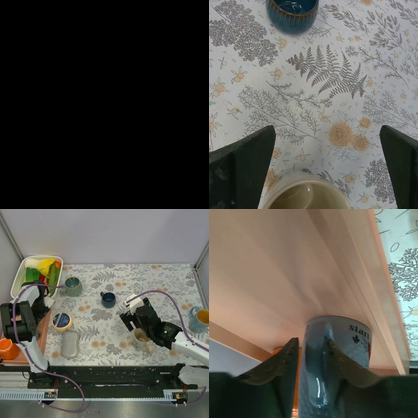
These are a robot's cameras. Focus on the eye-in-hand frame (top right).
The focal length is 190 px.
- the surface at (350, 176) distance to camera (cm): 33
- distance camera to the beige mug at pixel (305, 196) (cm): 30
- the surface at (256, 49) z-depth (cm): 33
